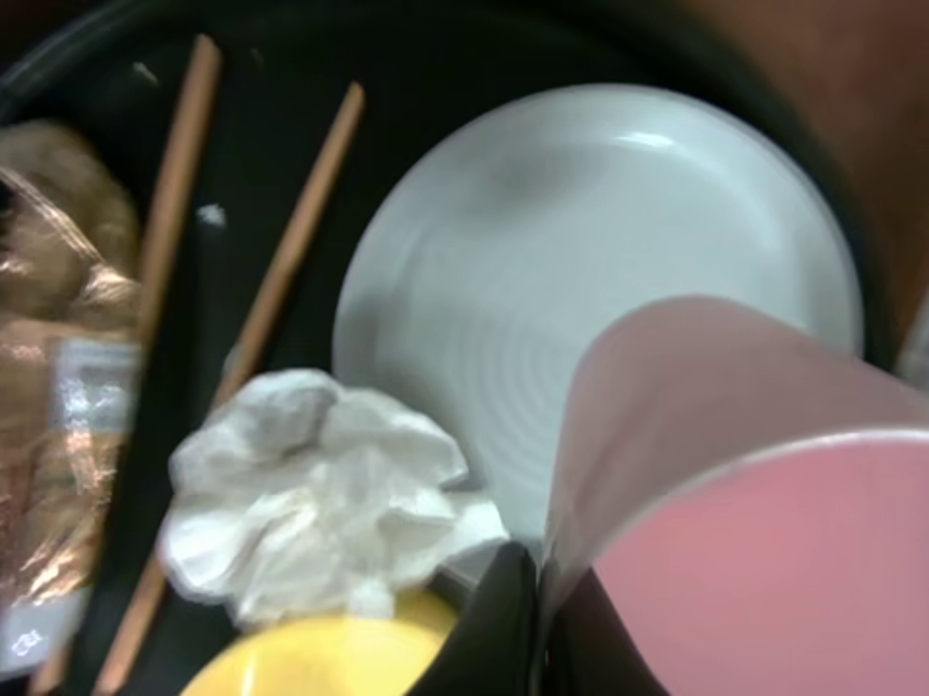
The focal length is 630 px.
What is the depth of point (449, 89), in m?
0.212
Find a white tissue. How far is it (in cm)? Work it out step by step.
Location: (318, 522)
Opposite edges: (235, 397), (384, 616)
Apparent size = √((384 − 235)² + (616 − 397)²) = 265 px
Actual size ≈ 8.0 cm
Depth = focal length × actual size / apparent size = 630 × 8.0 / 265 = 19.0 cm
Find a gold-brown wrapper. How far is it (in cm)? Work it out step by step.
Location: (60, 289)
Opposite edges: (38, 600), (60, 127)
Apparent size = √((60 − 38)² + (600 − 127)²) = 474 px
Actual size ≈ 14.7 cm
Depth = focal length × actual size / apparent size = 630 × 14.7 / 474 = 19.5 cm
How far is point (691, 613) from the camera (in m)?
0.094
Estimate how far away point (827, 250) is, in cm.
22.3
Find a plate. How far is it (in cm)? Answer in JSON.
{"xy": [606, 202], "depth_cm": 22.1}
